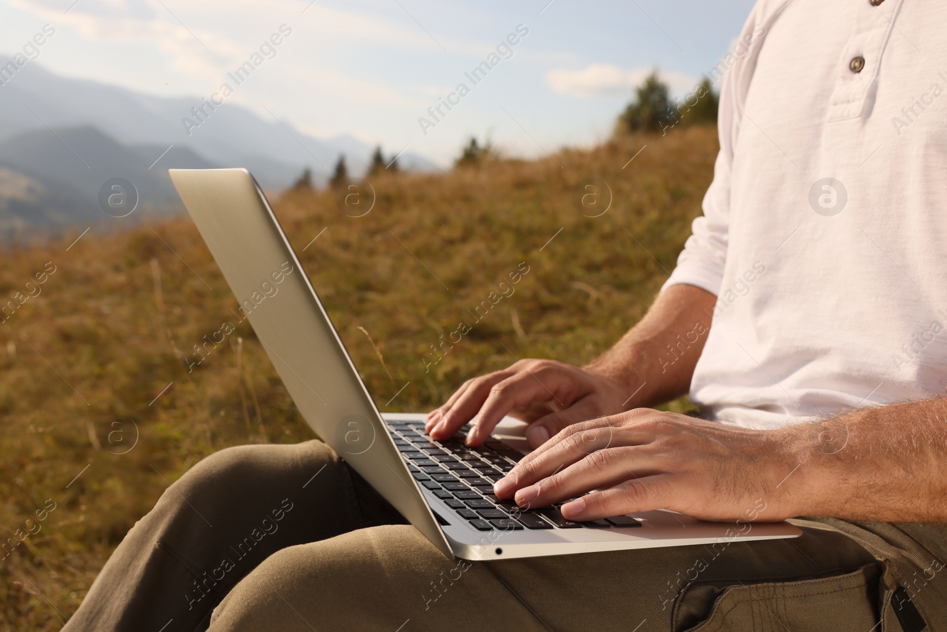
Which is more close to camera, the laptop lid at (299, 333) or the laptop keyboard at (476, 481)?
the laptop lid
